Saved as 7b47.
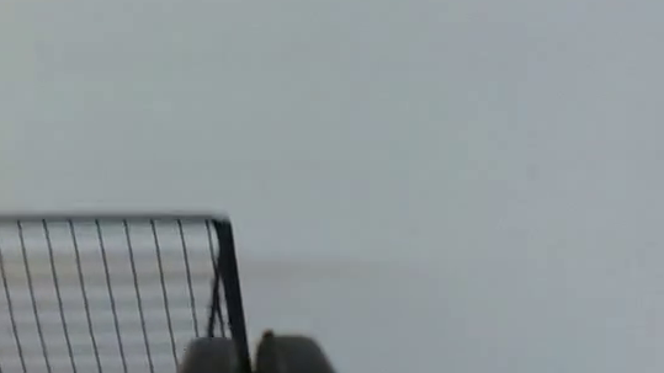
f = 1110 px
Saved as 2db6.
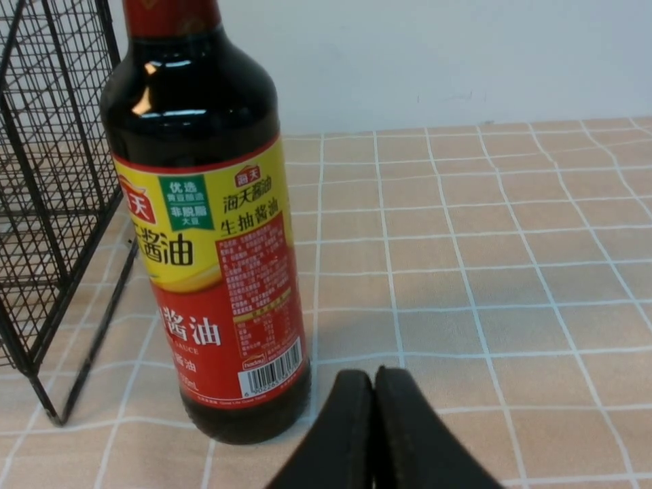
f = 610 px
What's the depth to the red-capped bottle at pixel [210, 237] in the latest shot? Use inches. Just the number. 8.6
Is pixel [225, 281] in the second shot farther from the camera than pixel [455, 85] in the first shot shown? No
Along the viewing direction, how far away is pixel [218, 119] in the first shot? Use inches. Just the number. 22.1
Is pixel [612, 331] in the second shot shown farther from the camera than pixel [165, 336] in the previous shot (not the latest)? No
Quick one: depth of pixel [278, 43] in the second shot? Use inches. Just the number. 22.0
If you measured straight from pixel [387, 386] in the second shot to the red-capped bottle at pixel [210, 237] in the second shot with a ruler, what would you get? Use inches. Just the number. 5.0
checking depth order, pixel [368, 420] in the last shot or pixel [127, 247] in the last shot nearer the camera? pixel [368, 420] in the last shot
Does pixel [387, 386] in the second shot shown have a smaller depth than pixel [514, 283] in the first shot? Yes
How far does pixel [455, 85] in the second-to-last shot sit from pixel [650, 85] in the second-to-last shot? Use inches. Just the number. 3.4
